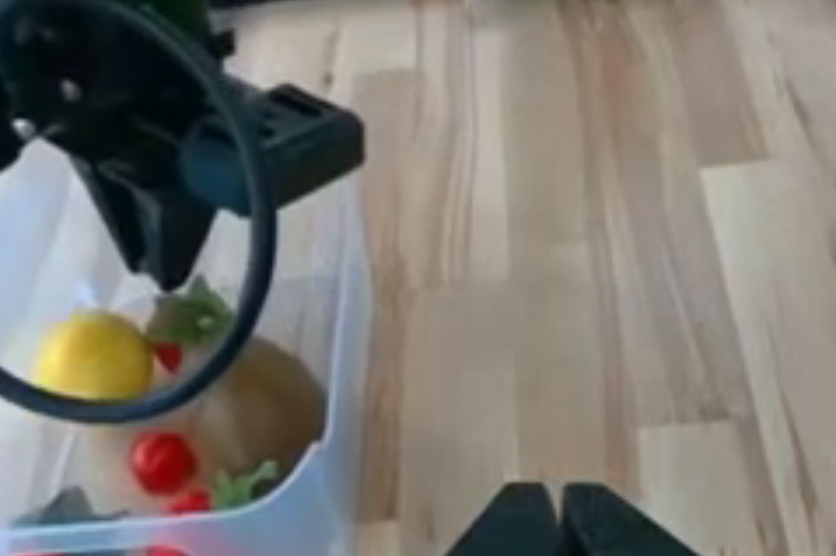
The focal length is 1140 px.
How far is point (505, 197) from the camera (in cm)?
52.7
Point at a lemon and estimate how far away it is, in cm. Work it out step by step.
Pixel: (92, 358)
Opposite edges: (36, 356), (152, 356)
Apparent size = 152 − 36 = 116 px
True size ≈ 4.0 cm
Distance = focal length × true size / apparent size = 1140 × 4.0 / 116 = 39.3 cm
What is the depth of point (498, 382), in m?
0.452
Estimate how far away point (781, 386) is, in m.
0.428
